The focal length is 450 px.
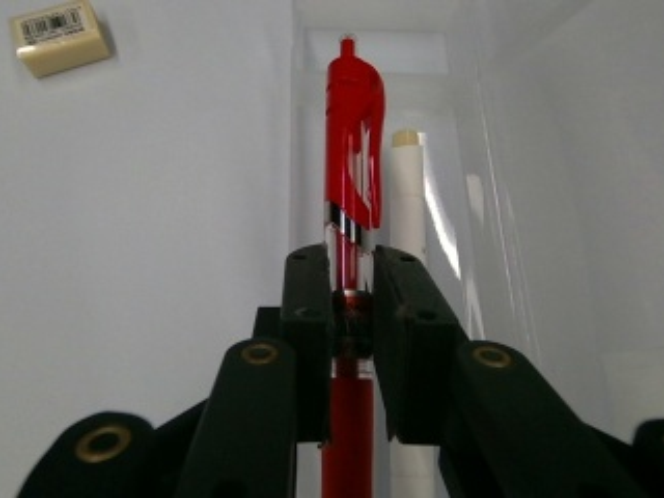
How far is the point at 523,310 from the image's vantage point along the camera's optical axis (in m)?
0.166

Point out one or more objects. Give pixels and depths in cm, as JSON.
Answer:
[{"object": "red pen", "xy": [353, 164], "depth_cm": 10.4}, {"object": "white pen", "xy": [405, 196], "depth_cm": 16.3}]

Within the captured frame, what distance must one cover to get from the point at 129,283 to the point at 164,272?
0.042ft

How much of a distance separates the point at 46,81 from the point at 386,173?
0.479ft

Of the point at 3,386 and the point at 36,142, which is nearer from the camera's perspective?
the point at 3,386

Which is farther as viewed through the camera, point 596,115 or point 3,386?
point 596,115

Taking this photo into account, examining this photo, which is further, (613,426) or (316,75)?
(316,75)

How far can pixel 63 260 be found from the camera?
15.7cm

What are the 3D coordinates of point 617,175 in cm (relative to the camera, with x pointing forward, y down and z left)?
(18.9, -3.0, -11.5)

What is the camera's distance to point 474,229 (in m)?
0.175

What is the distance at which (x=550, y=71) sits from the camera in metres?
0.203

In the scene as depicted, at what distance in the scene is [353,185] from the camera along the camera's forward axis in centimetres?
10.3

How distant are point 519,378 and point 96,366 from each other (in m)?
0.136

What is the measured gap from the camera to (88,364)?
147 mm

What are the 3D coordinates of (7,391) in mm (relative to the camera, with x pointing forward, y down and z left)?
(141, 47, 107)

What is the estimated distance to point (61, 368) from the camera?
0.145 meters

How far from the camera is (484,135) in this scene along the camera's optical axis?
0.189m

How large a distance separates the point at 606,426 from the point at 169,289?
0.157 m
